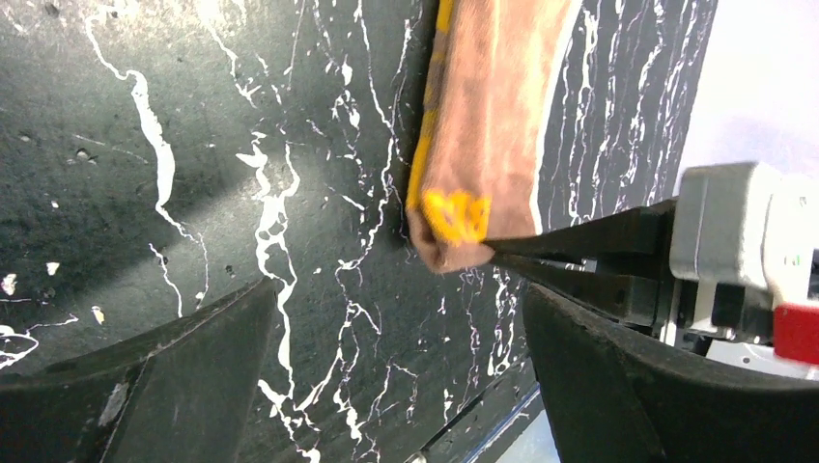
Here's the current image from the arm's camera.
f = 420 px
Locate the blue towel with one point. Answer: Not in this picture.
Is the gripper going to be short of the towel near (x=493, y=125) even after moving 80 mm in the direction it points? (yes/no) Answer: Yes.
